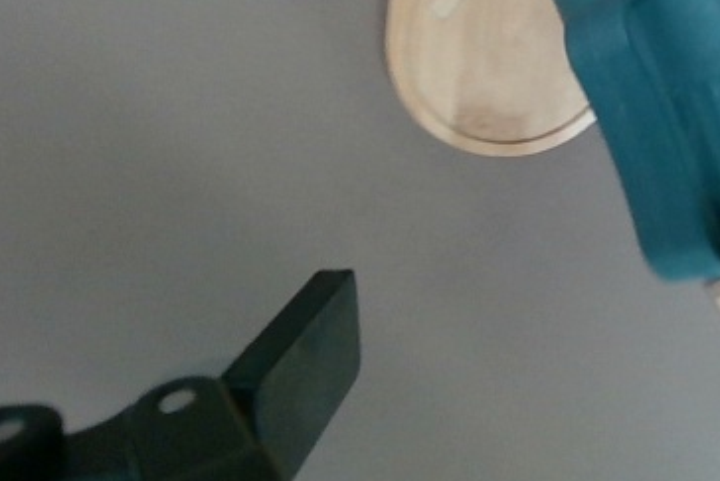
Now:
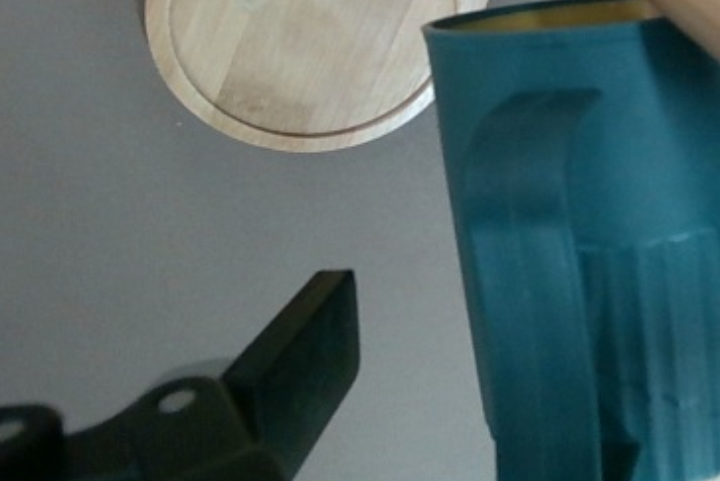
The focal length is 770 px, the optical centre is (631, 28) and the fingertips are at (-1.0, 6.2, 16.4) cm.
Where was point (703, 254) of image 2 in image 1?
out of view
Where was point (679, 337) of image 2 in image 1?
out of view
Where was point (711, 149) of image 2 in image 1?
out of view
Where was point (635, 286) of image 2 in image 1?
[715, 109]
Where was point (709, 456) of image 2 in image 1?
out of view
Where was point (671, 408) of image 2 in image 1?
out of view
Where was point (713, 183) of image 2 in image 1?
out of view
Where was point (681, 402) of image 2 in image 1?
out of view
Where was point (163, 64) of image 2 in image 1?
[410, 105]
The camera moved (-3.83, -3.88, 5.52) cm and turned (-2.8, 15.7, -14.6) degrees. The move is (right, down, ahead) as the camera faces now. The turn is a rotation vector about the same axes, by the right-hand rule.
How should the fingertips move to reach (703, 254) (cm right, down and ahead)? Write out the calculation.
In image 1: out of view, so can't triangulate
Depth ≈ 14.7 cm
Right of the camera = (x - centre x) * depth / focal length = (703 - 631) * 14.7 / 770 = 1.4 cm
Down from the camera = (y - centre y) * depth / focal length = (254 - 28) * 14.7 / 770 = 4.3 cm
Offset = (right, down, depth) - fingertips = (1.4, 4.3, 14.7) - (-1.0, 6.2, 16.4) = (2.4, -1.9, -1.7) cm
Would the fingertips close on that exact spot? no
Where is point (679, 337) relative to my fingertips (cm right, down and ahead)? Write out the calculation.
In image 1: out of view, so can't triangulate
Depth ≈ 14.7 cm
Right of the camera = (x - centre x) * depth / focal length = (679 - 631) * 14.7 / 770 = 0.9 cm
Down from the camera = (y - centre y) * depth / focal length = (337 - 28) * 14.7 / 770 = 5.9 cm
Offset = (right, down, depth) - fingertips = (0.9, 5.9, 14.7) - (-1.0, 6.2, 16.4) = (1.9, -0.3, -1.7) cm
Would the fingertips close on that exact spot? yes
